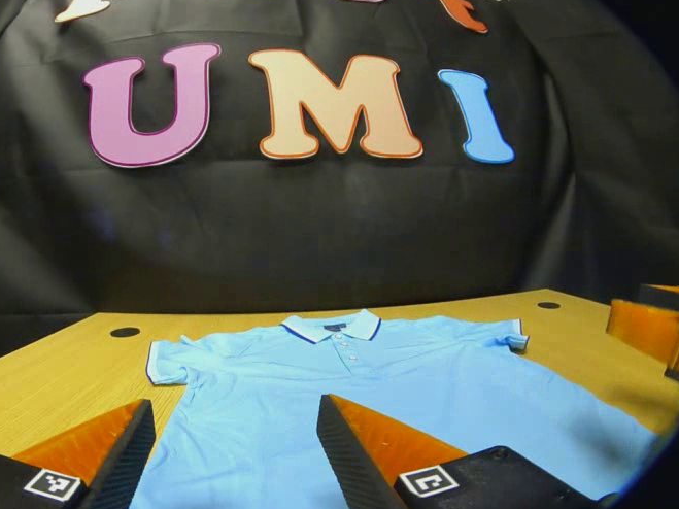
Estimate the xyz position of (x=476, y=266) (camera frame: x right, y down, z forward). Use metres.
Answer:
(0.317, 0.026, 0.707)

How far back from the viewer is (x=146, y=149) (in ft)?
1.744

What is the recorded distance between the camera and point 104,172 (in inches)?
20.28

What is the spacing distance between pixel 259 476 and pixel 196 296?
1.627 feet

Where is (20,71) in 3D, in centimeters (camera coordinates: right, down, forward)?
(-71.2, -55.5, 39.2)

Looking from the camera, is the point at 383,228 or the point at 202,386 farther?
the point at 383,228

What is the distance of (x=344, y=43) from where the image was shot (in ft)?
1.928

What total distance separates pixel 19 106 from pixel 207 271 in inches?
25.97

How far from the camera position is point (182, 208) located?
56.4cm

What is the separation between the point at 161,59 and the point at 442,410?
813 mm

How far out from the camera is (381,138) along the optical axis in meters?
0.625

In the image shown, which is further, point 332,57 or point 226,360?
point 332,57

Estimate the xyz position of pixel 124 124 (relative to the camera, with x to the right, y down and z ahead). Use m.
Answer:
(-0.409, -0.314, 0.513)

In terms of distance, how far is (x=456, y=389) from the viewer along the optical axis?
28.9 cm

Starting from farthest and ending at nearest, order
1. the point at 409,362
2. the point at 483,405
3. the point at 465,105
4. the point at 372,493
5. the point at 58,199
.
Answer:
the point at 465,105, the point at 58,199, the point at 409,362, the point at 483,405, the point at 372,493

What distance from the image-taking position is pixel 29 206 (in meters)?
0.456

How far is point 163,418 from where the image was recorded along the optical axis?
8.69 inches

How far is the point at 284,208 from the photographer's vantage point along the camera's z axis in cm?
60.5

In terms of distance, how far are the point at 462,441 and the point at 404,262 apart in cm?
48.2

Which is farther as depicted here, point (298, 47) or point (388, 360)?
point (298, 47)

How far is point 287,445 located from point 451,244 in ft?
1.911

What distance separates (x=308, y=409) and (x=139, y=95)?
69.6 cm

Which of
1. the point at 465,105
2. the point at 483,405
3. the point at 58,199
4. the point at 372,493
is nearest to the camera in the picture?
the point at 372,493
